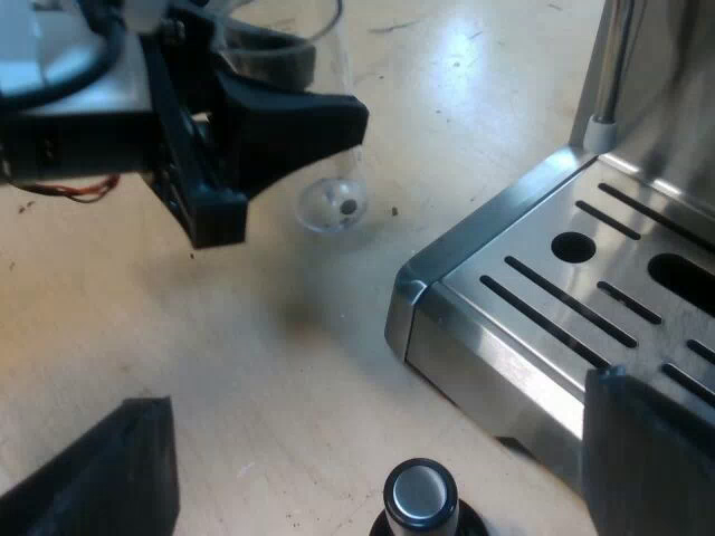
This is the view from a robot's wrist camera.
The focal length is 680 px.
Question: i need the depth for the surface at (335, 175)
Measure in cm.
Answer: 34.5cm.

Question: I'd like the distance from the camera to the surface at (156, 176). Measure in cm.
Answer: 26.8cm.

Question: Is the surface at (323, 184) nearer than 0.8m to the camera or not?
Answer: Yep.

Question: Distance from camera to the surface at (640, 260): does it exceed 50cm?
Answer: Nope.

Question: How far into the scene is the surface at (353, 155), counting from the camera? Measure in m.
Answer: 0.346m.

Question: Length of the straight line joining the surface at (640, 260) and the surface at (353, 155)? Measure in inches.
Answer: 5.7in.

